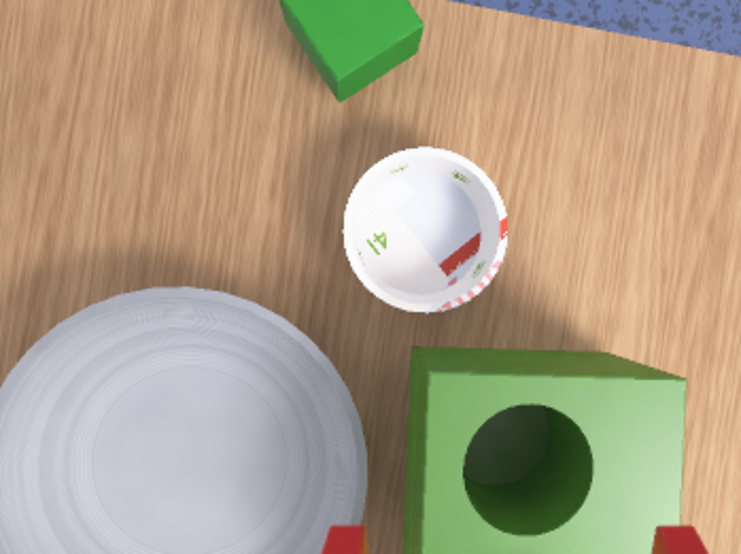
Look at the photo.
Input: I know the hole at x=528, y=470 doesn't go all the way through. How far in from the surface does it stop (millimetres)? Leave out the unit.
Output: 47
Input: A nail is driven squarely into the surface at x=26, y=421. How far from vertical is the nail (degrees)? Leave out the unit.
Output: 49
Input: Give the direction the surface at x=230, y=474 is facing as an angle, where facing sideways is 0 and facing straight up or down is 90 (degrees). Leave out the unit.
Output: 90
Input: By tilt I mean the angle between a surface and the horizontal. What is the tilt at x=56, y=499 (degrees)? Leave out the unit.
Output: 36
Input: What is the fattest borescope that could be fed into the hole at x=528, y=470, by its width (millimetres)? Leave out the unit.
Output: 34
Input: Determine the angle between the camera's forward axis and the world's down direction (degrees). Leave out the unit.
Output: 1
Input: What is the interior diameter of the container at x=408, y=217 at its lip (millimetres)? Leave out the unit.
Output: 46
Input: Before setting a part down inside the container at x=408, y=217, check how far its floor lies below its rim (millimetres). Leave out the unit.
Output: 23
